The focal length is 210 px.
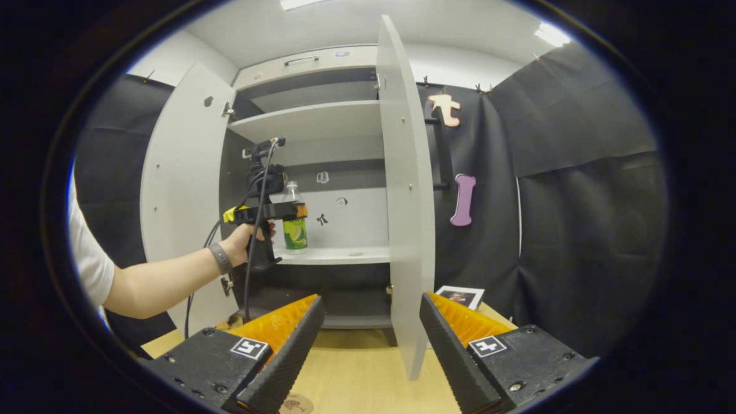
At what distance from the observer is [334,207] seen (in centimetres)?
67.5

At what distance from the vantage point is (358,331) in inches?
21.21

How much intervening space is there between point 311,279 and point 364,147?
59.6 cm

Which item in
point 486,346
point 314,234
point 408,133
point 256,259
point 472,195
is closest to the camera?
point 486,346

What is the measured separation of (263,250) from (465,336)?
34.4 cm

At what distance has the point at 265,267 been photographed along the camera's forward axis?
31.6 centimetres

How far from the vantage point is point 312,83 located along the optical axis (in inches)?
19.43

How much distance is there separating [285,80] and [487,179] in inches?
37.37

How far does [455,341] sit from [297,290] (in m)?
0.720

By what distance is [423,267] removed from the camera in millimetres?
186

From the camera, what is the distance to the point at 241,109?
1.550 feet

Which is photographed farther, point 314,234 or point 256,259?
point 314,234

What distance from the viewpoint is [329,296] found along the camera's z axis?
62.0 centimetres

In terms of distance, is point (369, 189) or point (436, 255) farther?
point (436, 255)

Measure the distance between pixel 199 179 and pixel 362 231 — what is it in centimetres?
53.0

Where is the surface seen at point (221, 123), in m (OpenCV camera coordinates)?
(-0.393, -0.265, 0.390)

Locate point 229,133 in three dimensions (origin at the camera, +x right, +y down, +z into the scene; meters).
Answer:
(-0.401, -0.252, 0.450)

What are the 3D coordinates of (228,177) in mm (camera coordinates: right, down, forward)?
(-402, -103, 472)

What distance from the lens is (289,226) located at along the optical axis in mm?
476

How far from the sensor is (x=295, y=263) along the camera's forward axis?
416mm

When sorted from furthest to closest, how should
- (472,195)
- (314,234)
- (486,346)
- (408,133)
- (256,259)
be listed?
(472,195), (314,234), (256,259), (408,133), (486,346)

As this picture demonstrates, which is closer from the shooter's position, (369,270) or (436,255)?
(369,270)

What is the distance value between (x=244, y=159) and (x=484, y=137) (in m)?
1.058
